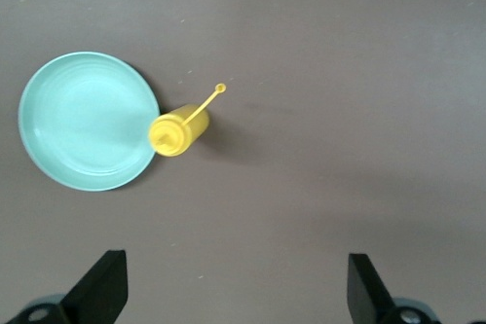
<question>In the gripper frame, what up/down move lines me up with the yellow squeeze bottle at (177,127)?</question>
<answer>Move the gripper 2.8 centimetres up.</answer>
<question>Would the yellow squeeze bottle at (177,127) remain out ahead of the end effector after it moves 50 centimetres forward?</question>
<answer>no</answer>
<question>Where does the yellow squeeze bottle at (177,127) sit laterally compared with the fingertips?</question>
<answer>Approximately 8.1 centimetres to the left.</answer>
